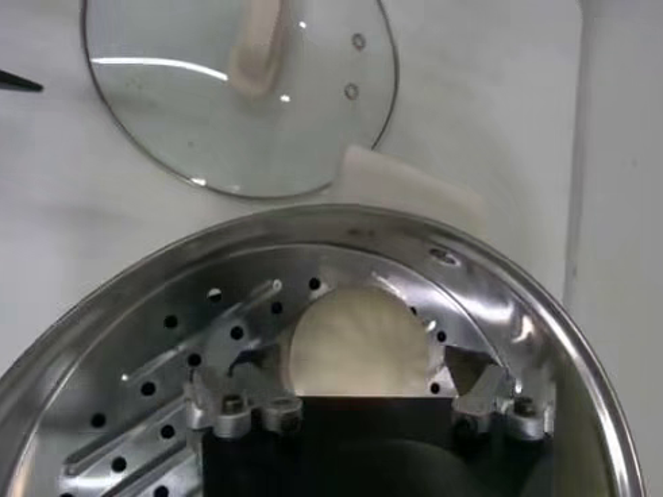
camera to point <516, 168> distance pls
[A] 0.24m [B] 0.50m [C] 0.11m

B

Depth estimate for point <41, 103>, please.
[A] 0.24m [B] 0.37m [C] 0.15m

B

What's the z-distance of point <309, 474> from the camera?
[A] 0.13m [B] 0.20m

A

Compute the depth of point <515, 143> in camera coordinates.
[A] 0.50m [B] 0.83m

A

